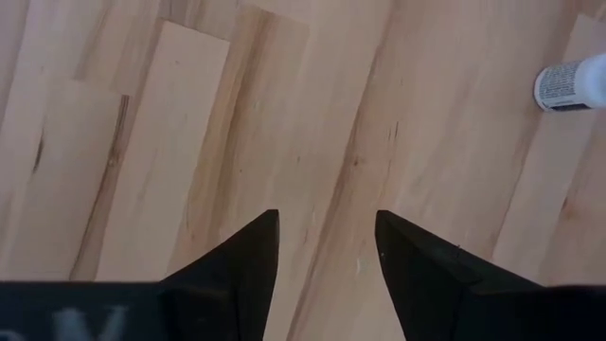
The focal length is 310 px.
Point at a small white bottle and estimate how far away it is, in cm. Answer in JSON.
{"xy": [571, 81], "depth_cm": 20.1}
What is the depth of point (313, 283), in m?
0.220
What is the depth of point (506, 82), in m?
0.224
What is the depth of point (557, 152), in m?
0.237
